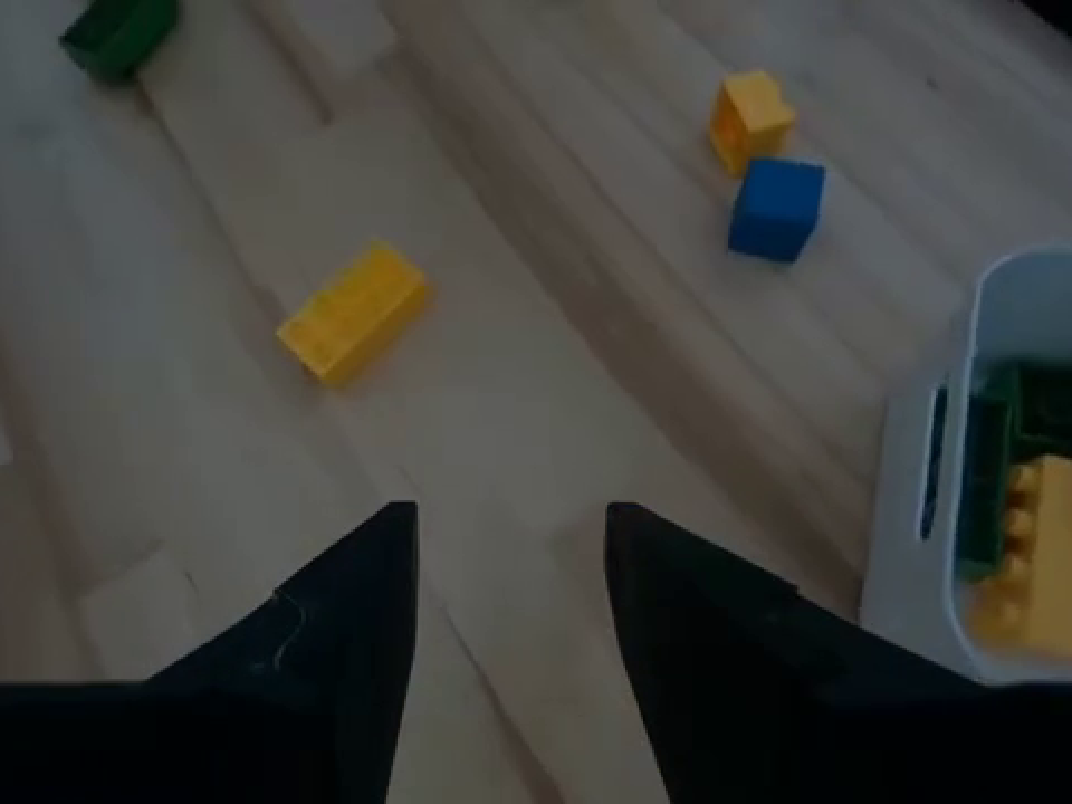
### Sliding the blue block near column 778, row 204 away from the small yellow block near column 356, row 316? Push it left or right, as the camera sees it?
Right

### A person stands in front of the camera, facing it. Which of their hands, right or left, is farther from the green block near column 112, row 52?
Left

### If the photo were flipped horizontally, which side would the green block near column 112, row 52 be on, left or right?
Right

### Does nudging the blue block near column 778, row 204 on its right side, as the camera sees it, move it farther or closer, relative to the small yellow block near column 356, row 316?
Closer

